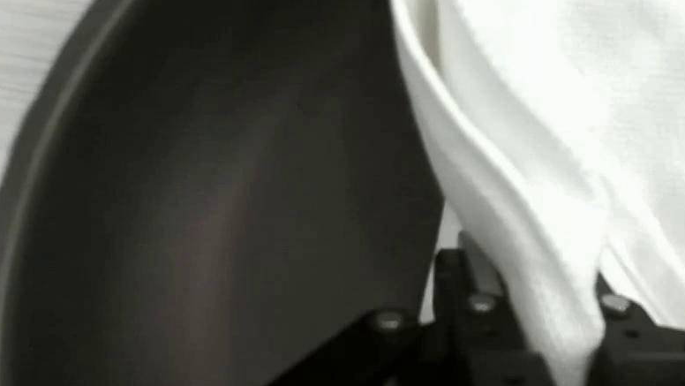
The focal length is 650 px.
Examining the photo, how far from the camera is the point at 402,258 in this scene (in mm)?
196

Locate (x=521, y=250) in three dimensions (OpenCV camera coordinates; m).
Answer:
(0.037, 0.012, 0.131)

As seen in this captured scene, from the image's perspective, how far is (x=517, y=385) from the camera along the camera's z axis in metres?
0.094

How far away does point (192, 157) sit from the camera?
0.624 feet

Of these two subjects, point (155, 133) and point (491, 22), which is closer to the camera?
point (491, 22)

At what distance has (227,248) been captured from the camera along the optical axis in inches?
7.97

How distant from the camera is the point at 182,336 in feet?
0.664

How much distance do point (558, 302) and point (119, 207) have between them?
120mm

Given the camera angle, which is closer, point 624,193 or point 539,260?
point 539,260

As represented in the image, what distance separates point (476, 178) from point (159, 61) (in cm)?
8.8

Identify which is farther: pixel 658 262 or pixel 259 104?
pixel 259 104

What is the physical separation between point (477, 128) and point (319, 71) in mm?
63

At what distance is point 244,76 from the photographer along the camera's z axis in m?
0.184

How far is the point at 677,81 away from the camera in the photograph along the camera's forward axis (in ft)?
0.524

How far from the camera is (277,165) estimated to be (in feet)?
0.644

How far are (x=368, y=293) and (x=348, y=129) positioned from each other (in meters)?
0.051

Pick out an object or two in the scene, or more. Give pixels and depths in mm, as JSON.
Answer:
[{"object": "pan floor", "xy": [176, 193], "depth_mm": 192}, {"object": "towel", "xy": [600, 61], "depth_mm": 159}]

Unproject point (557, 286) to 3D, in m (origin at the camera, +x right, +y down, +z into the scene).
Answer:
(0.043, 0.019, 0.126)
